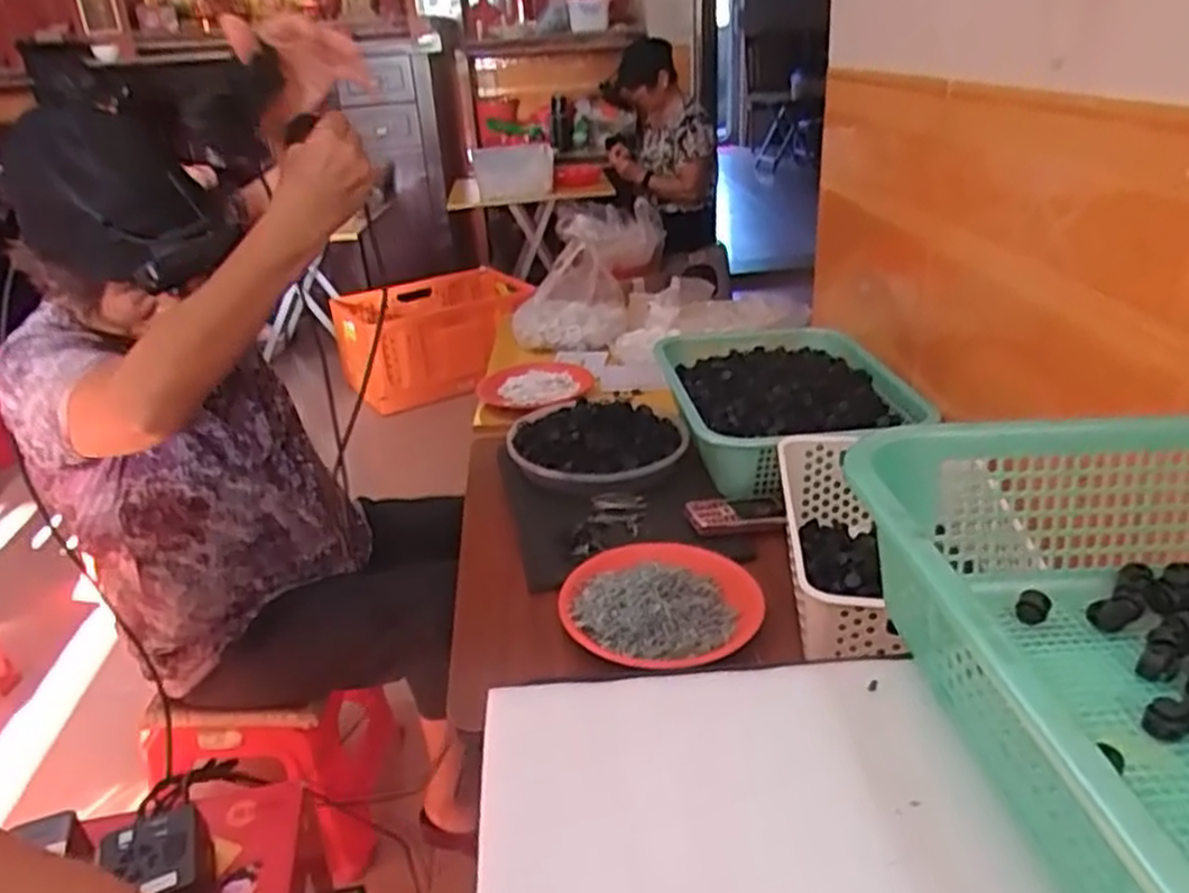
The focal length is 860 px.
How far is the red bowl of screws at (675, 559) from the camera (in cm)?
84.4
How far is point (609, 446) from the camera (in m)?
1.083
